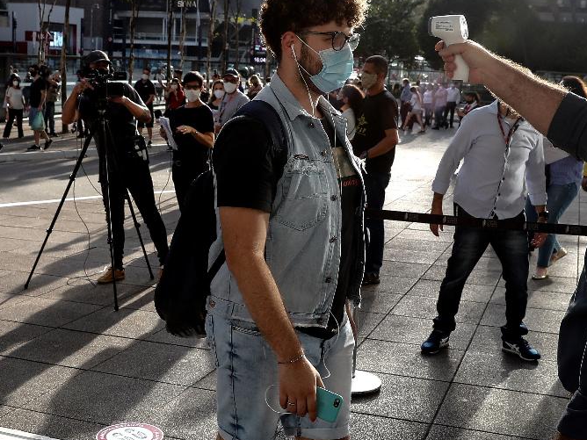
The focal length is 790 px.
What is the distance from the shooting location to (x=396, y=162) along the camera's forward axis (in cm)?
1808

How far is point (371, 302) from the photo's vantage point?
261 inches

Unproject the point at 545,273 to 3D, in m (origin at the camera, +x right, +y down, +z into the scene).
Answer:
(2.42, 0.52, 7.53)

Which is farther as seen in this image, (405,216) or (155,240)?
(155,240)

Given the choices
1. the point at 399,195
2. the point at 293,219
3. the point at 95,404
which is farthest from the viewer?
the point at 399,195

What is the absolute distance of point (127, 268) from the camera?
7.70m

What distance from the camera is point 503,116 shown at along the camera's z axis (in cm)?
542

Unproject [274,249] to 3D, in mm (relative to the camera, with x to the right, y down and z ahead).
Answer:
(-56, 90, 2353)

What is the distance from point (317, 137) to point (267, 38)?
0.37m

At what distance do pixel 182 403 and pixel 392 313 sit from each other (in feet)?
7.87

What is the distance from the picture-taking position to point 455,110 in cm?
3765

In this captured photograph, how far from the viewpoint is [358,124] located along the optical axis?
23.8 feet

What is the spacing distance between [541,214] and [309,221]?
398cm

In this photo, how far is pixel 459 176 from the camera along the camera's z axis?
5575mm

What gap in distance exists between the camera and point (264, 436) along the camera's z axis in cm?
239

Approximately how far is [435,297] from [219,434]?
4.63 m

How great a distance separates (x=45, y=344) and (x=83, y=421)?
1344 mm

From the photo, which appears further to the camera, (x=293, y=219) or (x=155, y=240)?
(x=155, y=240)

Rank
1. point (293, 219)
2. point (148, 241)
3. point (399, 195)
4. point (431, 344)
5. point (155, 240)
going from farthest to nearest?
point (399, 195), point (148, 241), point (155, 240), point (431, 344), point (293, 219)

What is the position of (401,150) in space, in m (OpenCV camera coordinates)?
(2.90, -1.86, 21.30)

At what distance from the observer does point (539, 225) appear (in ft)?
16.5

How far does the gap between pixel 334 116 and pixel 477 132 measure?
9.93 feet

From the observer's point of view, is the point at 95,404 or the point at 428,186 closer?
the point at 95,404
